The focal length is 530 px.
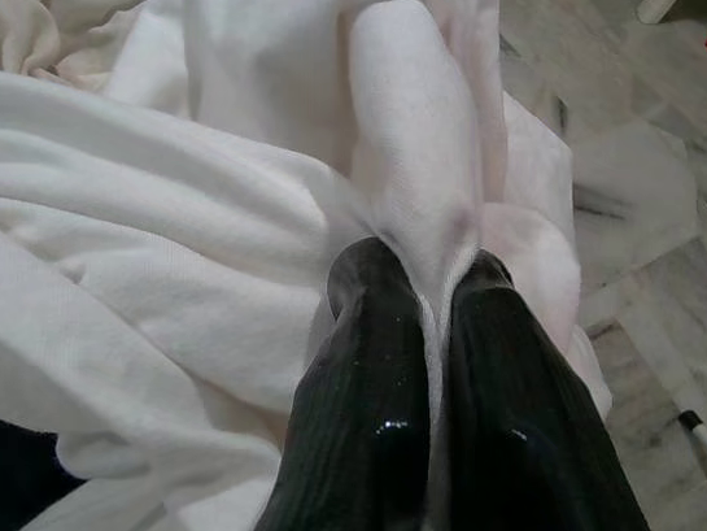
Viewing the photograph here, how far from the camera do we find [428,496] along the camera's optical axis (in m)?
0.065

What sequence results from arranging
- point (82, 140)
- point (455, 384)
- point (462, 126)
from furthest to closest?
point (82, 140) > point (462, 126) > point (455, 384)

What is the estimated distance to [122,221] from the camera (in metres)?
0.106

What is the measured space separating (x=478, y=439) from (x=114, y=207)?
0.084 meters

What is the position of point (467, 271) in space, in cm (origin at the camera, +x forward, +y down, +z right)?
(7.7, 0.1, 1.7)

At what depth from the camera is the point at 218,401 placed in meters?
0.097

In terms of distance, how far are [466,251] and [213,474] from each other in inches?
2.34

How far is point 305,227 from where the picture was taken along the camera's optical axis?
0.106 metres

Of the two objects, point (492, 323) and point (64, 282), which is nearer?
point (492, 323)

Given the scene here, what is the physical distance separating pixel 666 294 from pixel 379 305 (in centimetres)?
111.9

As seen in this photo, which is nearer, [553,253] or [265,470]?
[265,470]

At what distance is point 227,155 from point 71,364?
0.049 meters

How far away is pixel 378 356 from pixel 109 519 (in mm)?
78

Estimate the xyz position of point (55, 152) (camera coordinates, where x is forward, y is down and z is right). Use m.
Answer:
(0.113, -0.024, -0.063)

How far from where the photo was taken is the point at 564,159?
0.613 ft

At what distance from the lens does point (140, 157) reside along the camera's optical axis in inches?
4.39

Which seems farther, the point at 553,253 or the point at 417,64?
the point at 553,253

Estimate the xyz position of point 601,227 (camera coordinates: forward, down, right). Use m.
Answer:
(1.042, -0.075, 0.501)

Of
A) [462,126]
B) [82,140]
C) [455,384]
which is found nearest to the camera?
[455,384]

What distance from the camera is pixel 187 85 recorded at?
0.475ft

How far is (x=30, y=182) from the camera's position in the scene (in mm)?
109

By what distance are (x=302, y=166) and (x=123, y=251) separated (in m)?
0.039

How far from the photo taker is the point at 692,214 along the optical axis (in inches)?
44.10
